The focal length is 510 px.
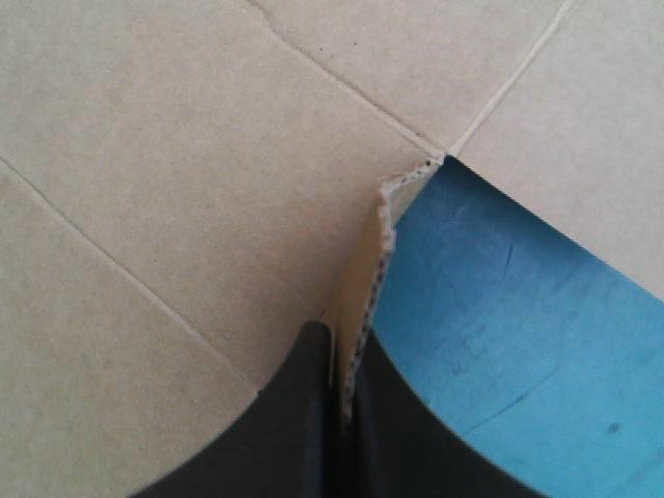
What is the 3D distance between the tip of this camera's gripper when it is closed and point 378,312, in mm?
88

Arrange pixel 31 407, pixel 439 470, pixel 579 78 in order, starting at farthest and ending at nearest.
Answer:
pixel 31 407 → pixel 579 78 → pixel 439 470

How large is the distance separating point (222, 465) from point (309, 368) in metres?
0.031

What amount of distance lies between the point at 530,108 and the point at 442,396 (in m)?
0.118

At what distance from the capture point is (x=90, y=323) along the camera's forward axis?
8.31 inches

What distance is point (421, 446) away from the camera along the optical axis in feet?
0.236

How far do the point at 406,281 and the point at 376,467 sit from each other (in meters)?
0.141

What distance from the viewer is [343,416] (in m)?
0.092

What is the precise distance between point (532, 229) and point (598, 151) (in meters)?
0.036

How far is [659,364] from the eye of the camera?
0.654ft

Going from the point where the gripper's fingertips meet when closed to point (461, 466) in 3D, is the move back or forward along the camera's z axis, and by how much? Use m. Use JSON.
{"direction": "back", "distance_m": 0.055}

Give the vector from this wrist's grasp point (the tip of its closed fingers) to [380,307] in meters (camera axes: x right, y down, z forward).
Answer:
(0.019, 0.001, 0.085)

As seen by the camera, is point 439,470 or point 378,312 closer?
point 439,470

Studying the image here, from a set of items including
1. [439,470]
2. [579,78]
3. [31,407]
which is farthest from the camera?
[31,407]

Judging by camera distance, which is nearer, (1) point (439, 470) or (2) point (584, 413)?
(1) point (439, 470)

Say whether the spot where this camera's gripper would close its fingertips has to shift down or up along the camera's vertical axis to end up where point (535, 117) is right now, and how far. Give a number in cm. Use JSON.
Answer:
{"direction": "up", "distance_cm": 7.1}

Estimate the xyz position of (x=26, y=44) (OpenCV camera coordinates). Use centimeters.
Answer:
(-12.0, -7.1, 20.4)

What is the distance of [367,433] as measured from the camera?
0.249 feet

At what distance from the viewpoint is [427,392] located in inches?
8.25

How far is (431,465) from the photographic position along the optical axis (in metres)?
0.067

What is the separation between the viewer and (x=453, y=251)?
202 millimetres

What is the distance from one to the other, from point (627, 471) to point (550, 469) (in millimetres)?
30

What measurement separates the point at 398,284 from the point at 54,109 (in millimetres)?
154

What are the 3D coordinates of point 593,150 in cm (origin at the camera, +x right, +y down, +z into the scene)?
(9.6, -2.7, 18.8)

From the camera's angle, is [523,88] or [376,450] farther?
[523,88]

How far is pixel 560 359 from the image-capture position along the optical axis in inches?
7.98

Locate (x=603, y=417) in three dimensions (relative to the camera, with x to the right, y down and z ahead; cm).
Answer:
(10.7, 7.6, 20.4)
